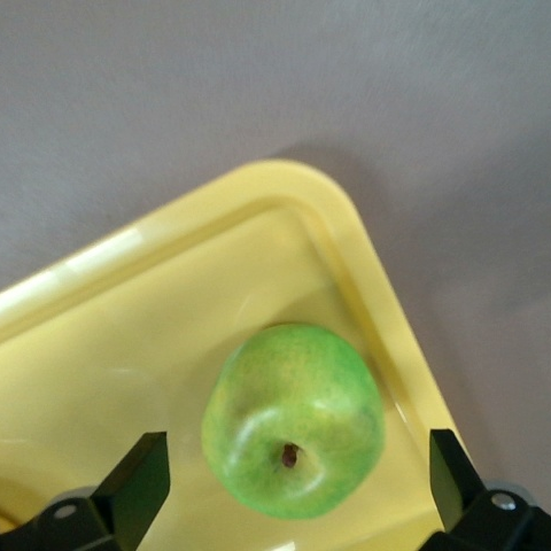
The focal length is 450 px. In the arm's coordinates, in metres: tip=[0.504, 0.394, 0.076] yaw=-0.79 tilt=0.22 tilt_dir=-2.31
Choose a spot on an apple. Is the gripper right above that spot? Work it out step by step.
Apple: pixel (294, 419)
Spot straight below the gripper: (300, 420)
Offset right in the image ≈ -0.003 m
Offset up in the image ≈ 0.000 m
Image right, in the arm's axes = (cos(yaw), sin(yaw)) = (cos(-0.79), sin(-0.79)) = (0.704, -0.710)
Image up, in the arm's axes = (-sin(yaw), cos(yaw)) = (0.710, 0.704)
Move = offset right × image right + offset up × image up = -0.003 × (0.704, -0.710) + 0.000 × (0.710, 0.704) = (-0.002, 0.002) m
Target = tip + move = (0.504, 0.394) + (-0.002, 0.002) = (0.502, 0.396) m
Distance to move = √((-0.002)² + 0.002²) = 0.003 m
Lined up (within 0.02 m)? 0.003 < 0.02, so yes
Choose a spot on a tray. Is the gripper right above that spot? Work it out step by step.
Tray: pixel (96, 367)
Spot straight below the gripper: (300, 420)
Offset right in the image ≈ -0.110 m
Offset up in the image ≈ -0.011 m (measured in the arm's xy plane; from this camera angle, the point appears above the landing spot)
Image right, in the arm's axes = (cos(yaw), sin(yaw)) = (cos(-0.79), sin(-0.79)) = (0.704, -0.710)
Image up, in the arm's axes = (-sin(yaw), cos(yaw)) = (0.710, 0.704)
Move = offset right × image right + offset up × image up = -0.110 × (0.704, -0.710) + (-0.011) × (0.710, 0.704) = (-0.085, 0.070) m
Target = tip + move = (0.504, 0.394) + (-0.085, 0.070) = (0.419, 0.464) m
Distance to move = √((-0.085)² + 0.070²) = 0.110 m
Lined up (within 0.02 m)? 0.110 ≥ 0.02, so no
